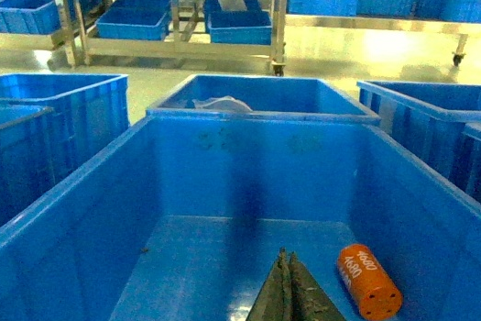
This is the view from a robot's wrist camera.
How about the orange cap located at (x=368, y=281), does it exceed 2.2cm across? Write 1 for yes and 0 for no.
1
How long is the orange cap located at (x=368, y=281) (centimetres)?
Probably 8.6cm.
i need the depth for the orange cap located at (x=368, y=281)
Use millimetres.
Depth: 370mm.
